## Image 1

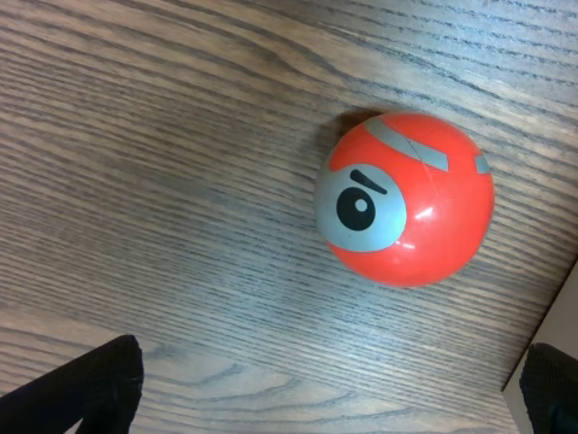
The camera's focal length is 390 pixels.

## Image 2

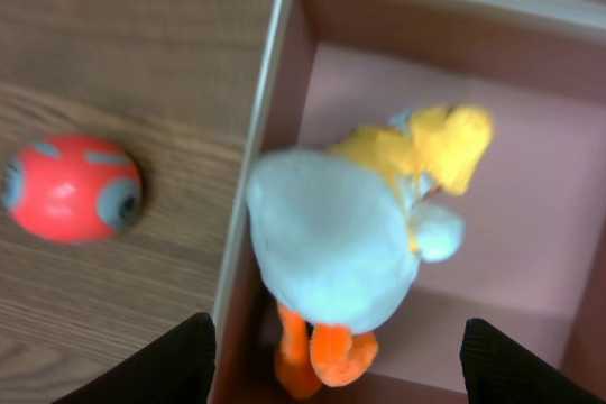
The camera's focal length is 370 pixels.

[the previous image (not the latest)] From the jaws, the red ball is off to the right as seen in the photo.
